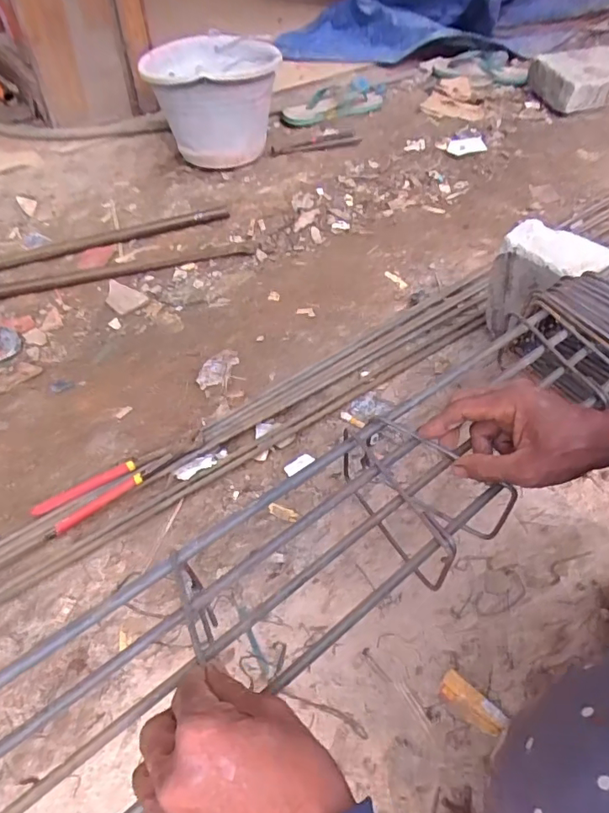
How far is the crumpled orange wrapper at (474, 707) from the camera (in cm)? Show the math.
Edges: (442, 679), (502, 732)
Real span ≈ 7.9 cm
Apparent span = sqrt((502 - 442)^2 + (732 - 679)^2) = 80 px
Focal length ≈ 520 px
Depth = focal length * real span / apparent span = 520 * 7.9 / 80 = 51.4 cm
